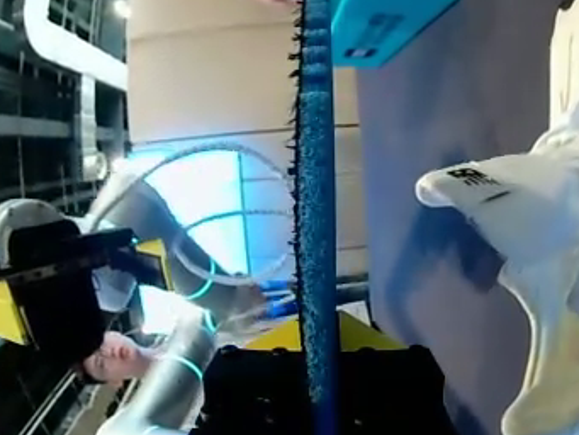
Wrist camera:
Prompt: Determine whether the insole at pixel (314, 172) is positioned farther from the camera than the spot at (408, 138). Return a boolean.
Response: False

Prompt: Which is closer to the camera if you compare the spot at (228, 104) and the spot at (491, 347)?
Response: The spot at (491, 347) sits closer.

Prompt: The spot at (403, 298) and the insole at pixel (314, 172): distance? Round it.
Response: Roughly 28 in.

Prompt: Distance from camera: which is greater, the spot at (464, 201) or the spot at (450, 325)?
Response: The spot at (450, 325) is deeper.

Prompt: Along the viewing direction, how far away is the spot at (559, 226)? Round it.
Response: Somewhere near 5 in.

Prompt: Work out how far the spot at (403, 298) is from the camera's viewpoint. Round it.
Response: 28 in, roughly.

